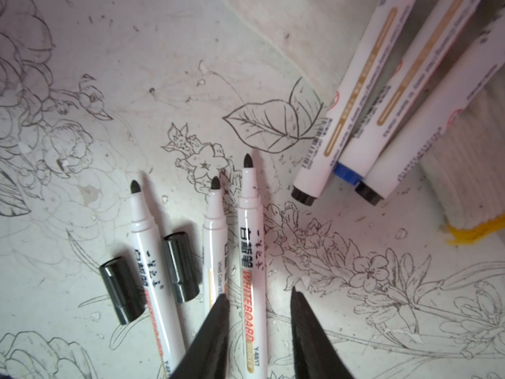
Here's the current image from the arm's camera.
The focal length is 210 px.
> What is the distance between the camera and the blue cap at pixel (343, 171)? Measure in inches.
3.9 inches
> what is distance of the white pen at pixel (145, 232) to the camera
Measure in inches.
4.5 inches
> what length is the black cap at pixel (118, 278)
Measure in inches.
1.4 inches
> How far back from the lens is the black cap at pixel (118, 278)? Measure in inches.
4.7 inches
